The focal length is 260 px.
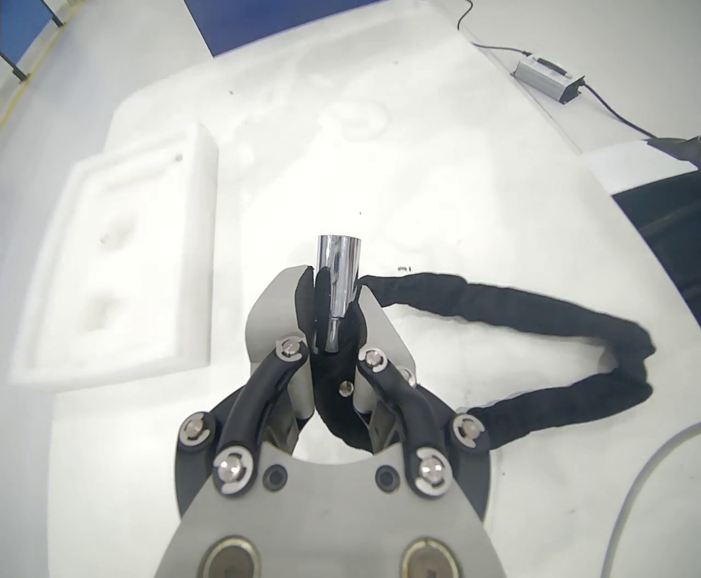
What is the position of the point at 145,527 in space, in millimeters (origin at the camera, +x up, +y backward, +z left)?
(-190, -194, 154)

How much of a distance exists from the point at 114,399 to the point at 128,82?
8.458 feet

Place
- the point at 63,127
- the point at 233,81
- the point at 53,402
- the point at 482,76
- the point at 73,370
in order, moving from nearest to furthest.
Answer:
the point at 73,370, the point at 53,402, the point at 482,76, the point at 233,81, the point at 63,127

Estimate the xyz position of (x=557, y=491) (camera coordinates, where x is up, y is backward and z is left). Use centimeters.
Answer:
(-13.0, -15.7, -14.6)

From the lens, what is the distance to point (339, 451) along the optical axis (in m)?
0.192

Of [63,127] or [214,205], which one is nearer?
[214,205]

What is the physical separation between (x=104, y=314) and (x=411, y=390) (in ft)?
0.968

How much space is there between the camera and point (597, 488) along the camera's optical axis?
15.3cm

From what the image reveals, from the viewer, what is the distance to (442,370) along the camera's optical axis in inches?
7.85

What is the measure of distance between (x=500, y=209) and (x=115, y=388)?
0.409 meters

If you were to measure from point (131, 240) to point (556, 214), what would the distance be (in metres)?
0.424

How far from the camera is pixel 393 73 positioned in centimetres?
34.3

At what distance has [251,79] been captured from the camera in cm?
40.3

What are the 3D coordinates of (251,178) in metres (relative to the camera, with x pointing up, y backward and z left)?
(0.142, -0.319, 0.104)

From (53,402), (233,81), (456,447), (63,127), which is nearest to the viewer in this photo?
(456,447)

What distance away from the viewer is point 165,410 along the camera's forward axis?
22.8 cm

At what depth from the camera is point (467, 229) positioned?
0.239 m

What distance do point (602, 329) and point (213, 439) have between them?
25.4 cm

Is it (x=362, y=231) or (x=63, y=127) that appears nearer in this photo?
(x=362, y=231)

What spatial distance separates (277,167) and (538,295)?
300mm

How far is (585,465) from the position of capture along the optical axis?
0.522ft

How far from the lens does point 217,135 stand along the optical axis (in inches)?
14.41
